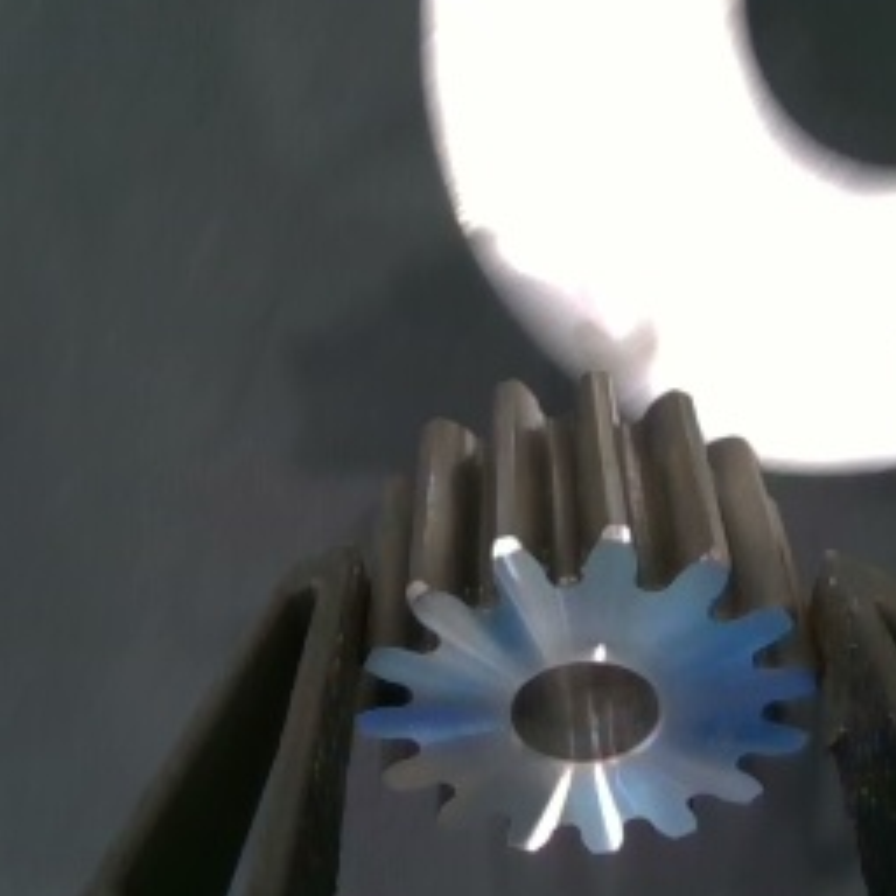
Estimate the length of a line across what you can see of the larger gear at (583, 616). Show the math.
Physical span: about 4.3 cm
Opposite edges: (380, 593), (800, 641)
Span in the image = sqrt((800 - 380)^2 + (641 - 593)^2) = 423 px
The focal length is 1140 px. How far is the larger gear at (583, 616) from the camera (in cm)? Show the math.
Distance from the camera = focal length * physical span / span in the image = 1140 * 4.3 / 423 = 11.6 cm
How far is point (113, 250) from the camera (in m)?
0.187
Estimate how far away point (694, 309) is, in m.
0.189
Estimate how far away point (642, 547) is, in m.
0.108
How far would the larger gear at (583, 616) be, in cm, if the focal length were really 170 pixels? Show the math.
Distance from the camera = focal length * physical span / span in the image = 170 * 4.3 / 423 = 1.7 cm
